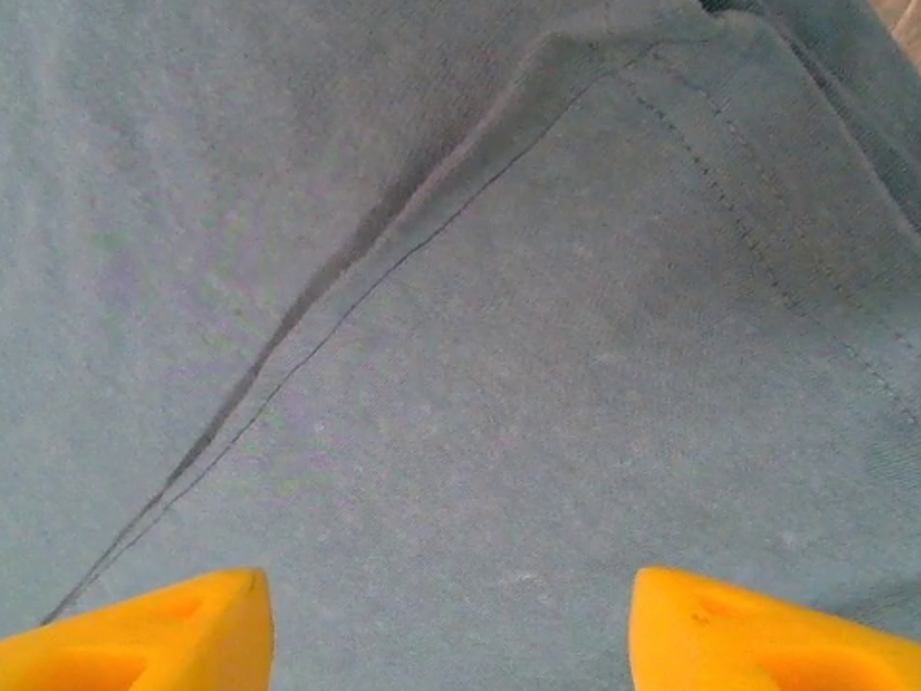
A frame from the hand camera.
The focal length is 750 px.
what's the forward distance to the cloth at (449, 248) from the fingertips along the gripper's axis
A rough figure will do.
0.06 metres from the fingertips.
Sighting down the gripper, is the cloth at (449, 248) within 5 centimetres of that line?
yes
